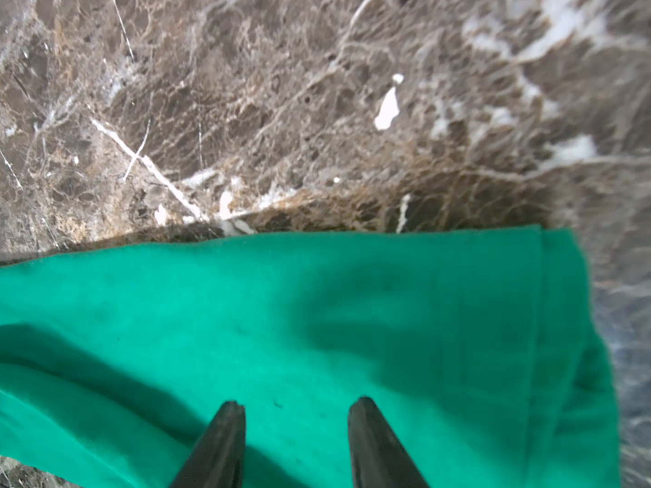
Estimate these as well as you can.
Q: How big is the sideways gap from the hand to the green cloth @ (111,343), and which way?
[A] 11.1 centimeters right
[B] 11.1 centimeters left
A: B
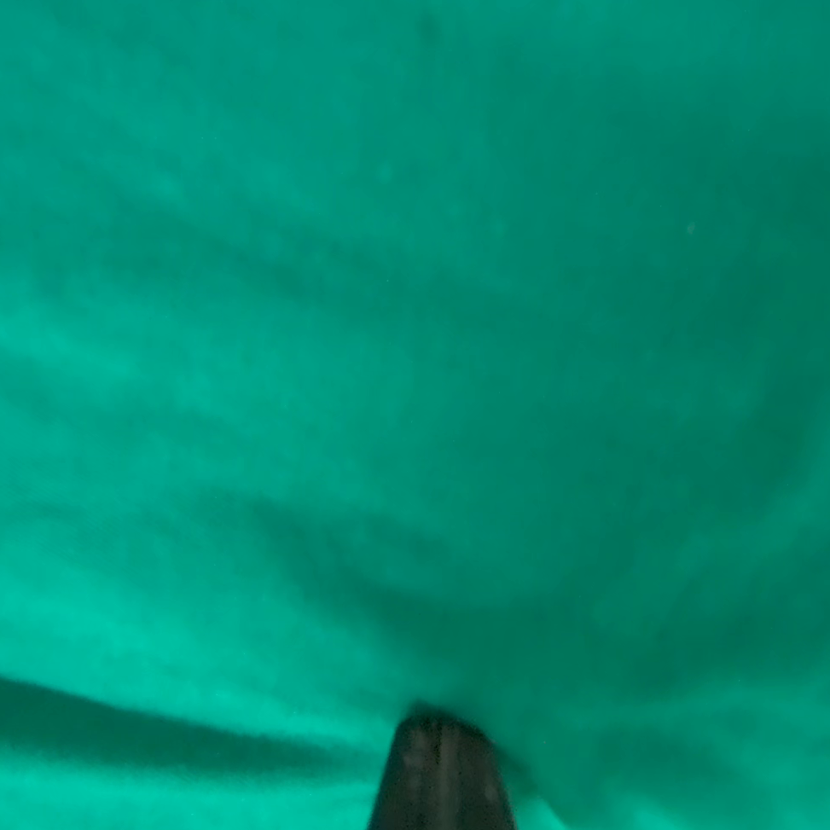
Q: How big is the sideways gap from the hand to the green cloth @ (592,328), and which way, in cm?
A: 1.9 centimeters right
